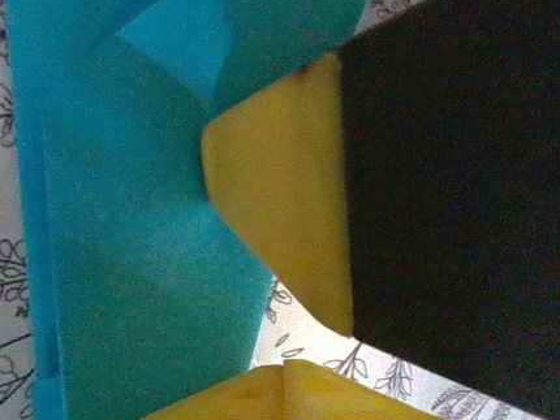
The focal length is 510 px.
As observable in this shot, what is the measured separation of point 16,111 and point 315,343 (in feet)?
0.249

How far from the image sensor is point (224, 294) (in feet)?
0.310

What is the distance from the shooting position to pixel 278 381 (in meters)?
0.082

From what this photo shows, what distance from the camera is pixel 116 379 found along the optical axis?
8.5 cm

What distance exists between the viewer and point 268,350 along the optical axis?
106 mm

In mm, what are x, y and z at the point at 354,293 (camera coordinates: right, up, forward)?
(9, -10, 63)

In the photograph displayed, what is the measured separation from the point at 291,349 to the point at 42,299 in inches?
2.07

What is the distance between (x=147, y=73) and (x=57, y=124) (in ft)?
0.053

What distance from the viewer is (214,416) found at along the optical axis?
7.2 centimetres

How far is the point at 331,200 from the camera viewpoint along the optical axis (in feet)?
0.200

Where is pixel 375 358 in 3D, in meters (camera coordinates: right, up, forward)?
(0.024, -0.037, 0.126)

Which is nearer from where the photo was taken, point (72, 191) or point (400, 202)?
point (400, 202)

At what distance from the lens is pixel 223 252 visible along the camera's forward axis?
9.3 centimetres

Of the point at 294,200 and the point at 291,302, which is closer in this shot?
the point at 294,200

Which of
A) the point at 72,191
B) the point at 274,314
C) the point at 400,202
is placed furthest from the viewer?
the point at 274,314

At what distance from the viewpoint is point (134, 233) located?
0.272ft

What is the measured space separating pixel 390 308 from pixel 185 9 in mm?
58

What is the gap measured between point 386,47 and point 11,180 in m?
0.055

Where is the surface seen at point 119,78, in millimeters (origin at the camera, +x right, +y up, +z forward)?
(-25, 20, 78)

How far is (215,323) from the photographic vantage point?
94 millimetres

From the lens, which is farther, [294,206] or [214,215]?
[214,215]

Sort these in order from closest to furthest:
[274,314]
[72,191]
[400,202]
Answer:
1. [400,202]
2. [72,191]
3. [274,314]
